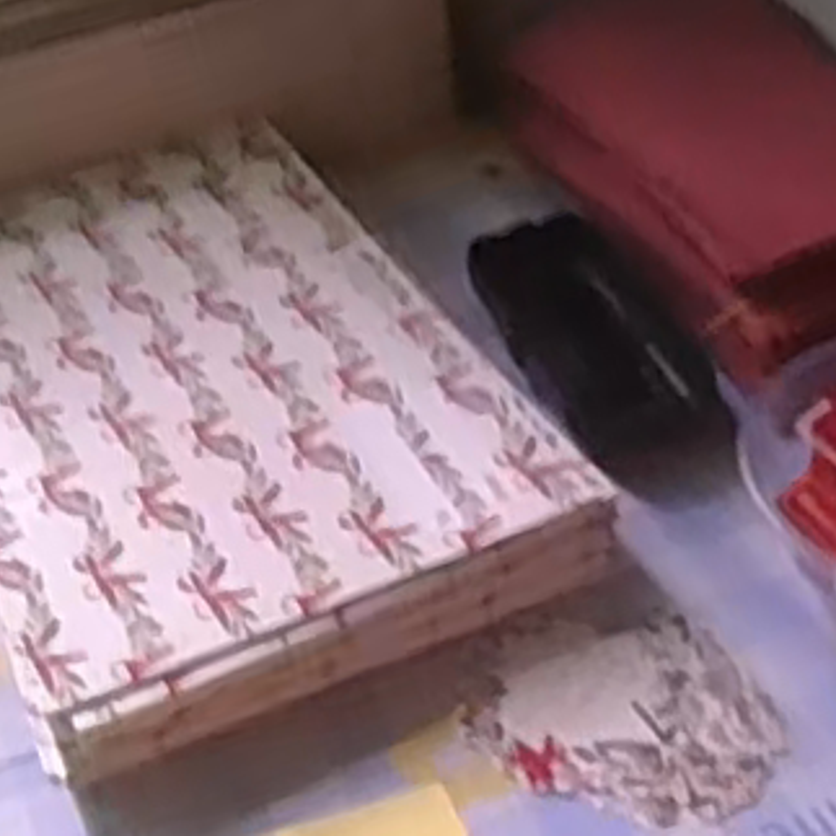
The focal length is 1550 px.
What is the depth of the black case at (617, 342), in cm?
54.0
